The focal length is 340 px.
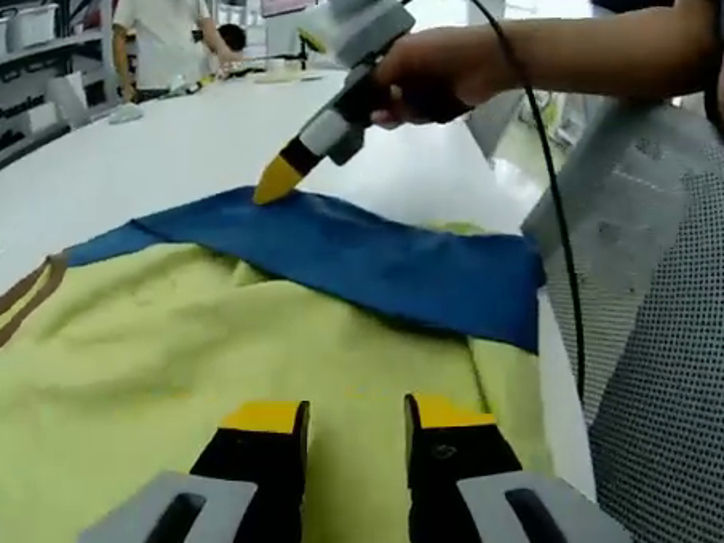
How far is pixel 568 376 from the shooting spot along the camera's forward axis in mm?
158

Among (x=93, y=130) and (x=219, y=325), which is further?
(x=93, y=130)

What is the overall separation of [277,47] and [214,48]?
3.154 metres

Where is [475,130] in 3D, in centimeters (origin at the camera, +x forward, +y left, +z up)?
(105.0, -39.6, 48.0)

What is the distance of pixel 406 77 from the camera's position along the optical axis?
0.204 metres

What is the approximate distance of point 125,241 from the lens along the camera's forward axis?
235 millimetres

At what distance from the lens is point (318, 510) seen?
106 millimetres

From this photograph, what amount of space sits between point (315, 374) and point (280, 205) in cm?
15.0

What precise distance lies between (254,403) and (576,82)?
26.1cm

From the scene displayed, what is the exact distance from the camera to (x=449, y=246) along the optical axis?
0.220m

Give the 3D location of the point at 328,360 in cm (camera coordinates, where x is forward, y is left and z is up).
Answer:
(16.8, 1.7, -4.5)

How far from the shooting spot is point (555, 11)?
3.682m

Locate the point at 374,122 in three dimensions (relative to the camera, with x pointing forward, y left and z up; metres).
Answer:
(0.221, -0.009, 0.104)

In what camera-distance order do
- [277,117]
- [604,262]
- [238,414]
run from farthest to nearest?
[277,117], [604,262], [238,414]

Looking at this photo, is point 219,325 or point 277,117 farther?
point 277,117

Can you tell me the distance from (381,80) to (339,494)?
236mm

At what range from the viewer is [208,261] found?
226 mm

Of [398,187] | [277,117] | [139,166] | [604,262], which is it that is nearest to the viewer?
[604,262]

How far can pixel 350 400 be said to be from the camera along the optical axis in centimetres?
14.9

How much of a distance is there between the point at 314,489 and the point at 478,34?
10.64 inches

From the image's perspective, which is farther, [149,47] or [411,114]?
[149,47]

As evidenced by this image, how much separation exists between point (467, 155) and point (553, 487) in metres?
0.465

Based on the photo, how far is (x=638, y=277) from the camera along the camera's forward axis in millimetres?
169
